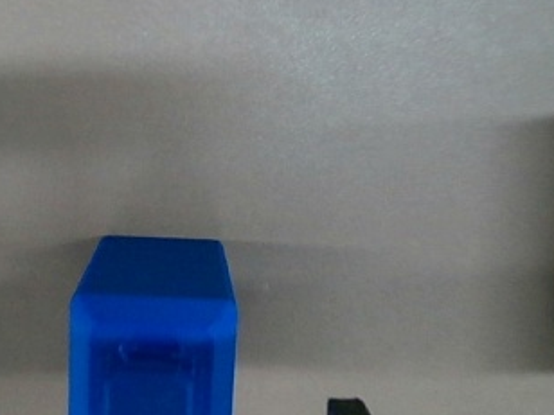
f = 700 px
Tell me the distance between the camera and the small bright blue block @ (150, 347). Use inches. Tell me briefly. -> About 7.0 inches.
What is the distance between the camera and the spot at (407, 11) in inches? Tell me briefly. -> Estimated at 9.7 inches.
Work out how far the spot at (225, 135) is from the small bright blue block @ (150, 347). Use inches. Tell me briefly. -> ~3.7 inches
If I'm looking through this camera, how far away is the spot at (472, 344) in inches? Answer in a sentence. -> I'd say 10.7 inches.
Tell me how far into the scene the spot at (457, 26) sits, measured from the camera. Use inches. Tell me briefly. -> Depth: 9.9 inches.
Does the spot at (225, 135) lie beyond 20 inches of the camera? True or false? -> False.
